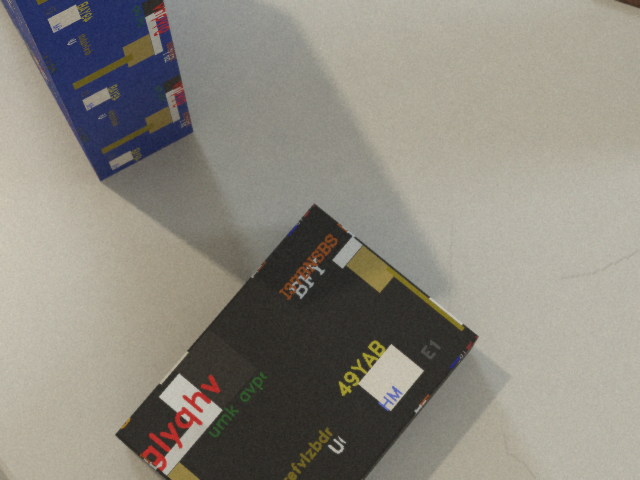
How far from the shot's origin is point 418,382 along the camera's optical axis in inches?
18.80

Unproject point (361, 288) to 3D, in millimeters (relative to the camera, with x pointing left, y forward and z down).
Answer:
(-12, 484, 14)

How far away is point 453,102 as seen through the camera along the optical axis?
1.720ft

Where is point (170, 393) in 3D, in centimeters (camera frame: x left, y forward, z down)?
(4.3, 47.6, 4.5)

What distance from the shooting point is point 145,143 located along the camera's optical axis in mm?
506

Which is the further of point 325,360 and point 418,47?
point 418,47

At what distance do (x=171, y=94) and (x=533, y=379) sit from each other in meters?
0.141

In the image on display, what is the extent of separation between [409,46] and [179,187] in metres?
0.087

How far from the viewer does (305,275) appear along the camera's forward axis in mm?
485

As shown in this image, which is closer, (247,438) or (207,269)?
(247,438)

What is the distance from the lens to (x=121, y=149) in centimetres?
49.9

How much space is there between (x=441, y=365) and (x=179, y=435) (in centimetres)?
7.9

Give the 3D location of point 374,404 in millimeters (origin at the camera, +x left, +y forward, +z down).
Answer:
(-16, 476, 48)

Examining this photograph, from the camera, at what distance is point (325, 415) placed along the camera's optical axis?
47.5cm

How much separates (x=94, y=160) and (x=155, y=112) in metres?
0.026

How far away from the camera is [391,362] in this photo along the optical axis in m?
0.479

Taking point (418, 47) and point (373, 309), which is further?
point (418, 47)

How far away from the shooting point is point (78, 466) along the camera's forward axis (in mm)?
497

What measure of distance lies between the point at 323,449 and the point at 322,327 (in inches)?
1.40

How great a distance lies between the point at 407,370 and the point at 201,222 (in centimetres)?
8.4

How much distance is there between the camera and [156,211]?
1.691ft
